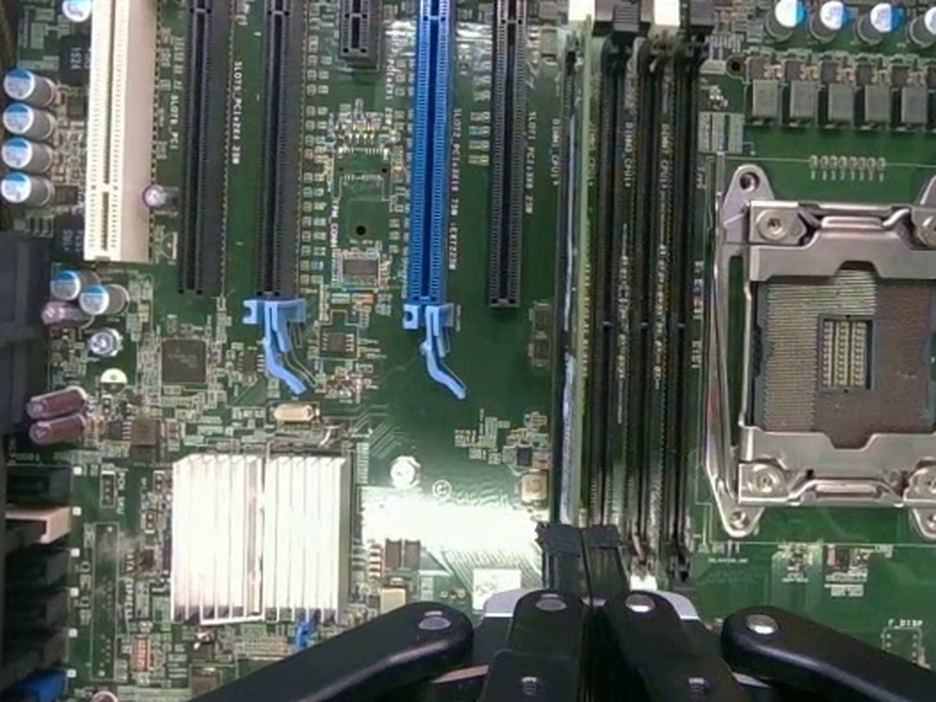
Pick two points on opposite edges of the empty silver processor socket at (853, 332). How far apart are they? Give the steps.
Physical size ~ 8.4 cm
Opposite edges: (852, 504), (855, 204)
Apparent size = sqrt((855 - 852)**2 + (504 - 204)**2) = 300 px
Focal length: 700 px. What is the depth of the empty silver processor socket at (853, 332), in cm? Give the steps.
Depth = focal length * physical size / apparent size = 700 * 8.4 / 300 = 19.6 cm
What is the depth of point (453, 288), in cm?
19.5
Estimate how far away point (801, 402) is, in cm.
19.5
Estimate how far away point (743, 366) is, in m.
0.19
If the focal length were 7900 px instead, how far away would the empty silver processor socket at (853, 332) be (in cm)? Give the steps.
Depth = focal length * physical size / apparent size = 7900 * 8.4 / 300 = 221.2 cm
